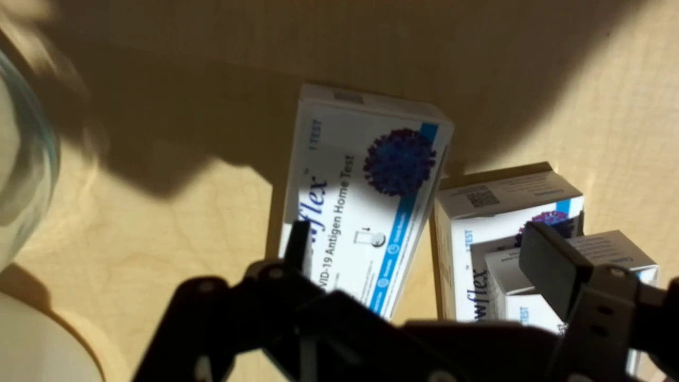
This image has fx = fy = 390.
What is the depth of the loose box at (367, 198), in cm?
18.0
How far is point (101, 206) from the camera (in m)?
0.201
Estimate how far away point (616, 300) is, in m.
0.095
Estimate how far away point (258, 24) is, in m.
0.166
